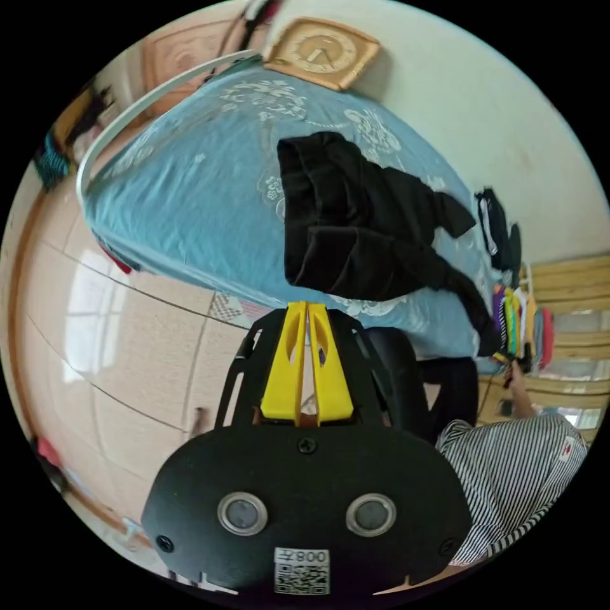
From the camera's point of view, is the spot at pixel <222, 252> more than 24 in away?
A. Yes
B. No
B.
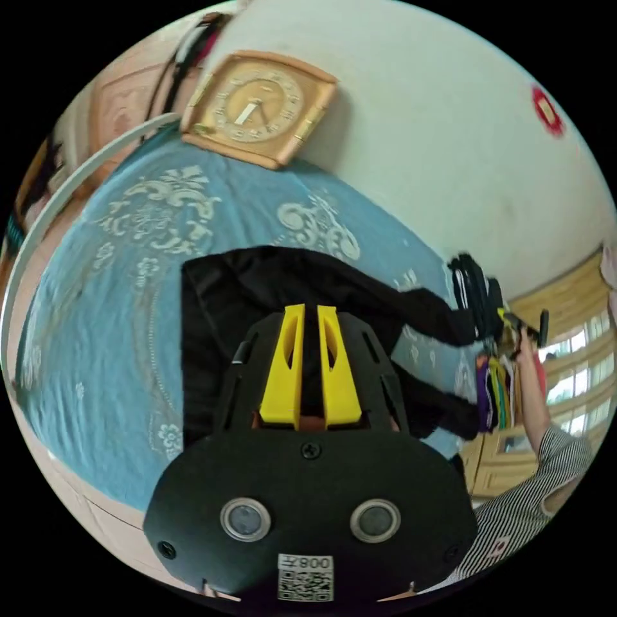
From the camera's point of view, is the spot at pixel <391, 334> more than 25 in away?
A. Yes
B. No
B.
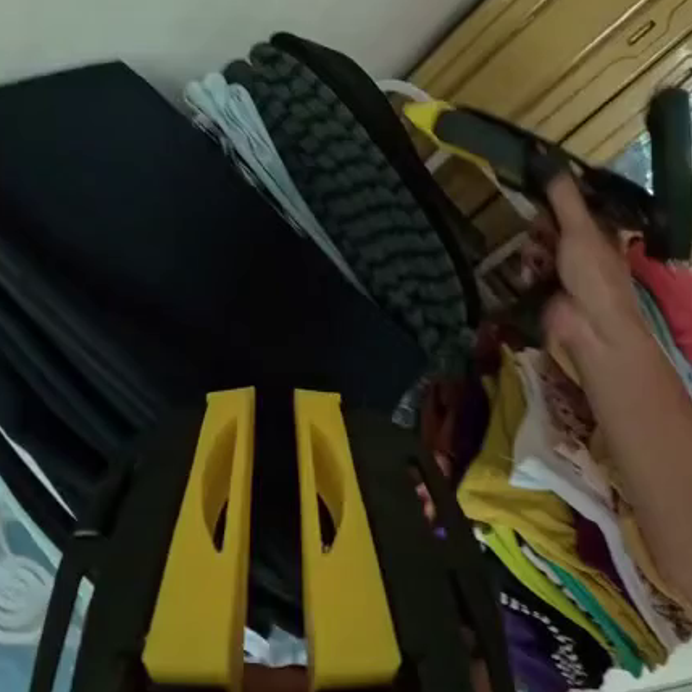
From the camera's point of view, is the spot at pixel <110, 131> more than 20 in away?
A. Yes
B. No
B.
